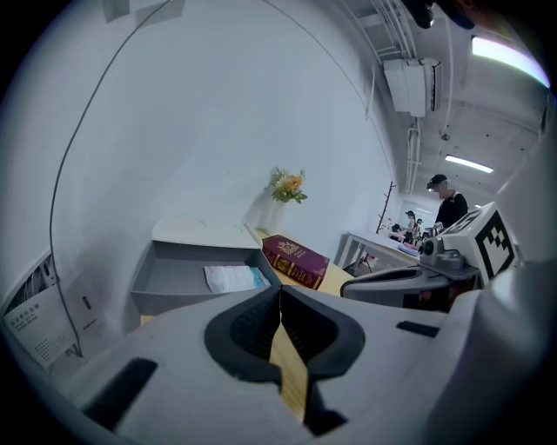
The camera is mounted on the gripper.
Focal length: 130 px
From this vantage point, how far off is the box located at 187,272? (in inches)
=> 8.9 in
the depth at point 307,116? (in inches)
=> 24.3 in
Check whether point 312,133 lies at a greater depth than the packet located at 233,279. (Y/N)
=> Y
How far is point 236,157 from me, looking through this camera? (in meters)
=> 0.481 m
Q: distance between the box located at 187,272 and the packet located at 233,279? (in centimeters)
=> 9.9 cm
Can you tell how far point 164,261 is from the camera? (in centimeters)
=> 22.1 cm
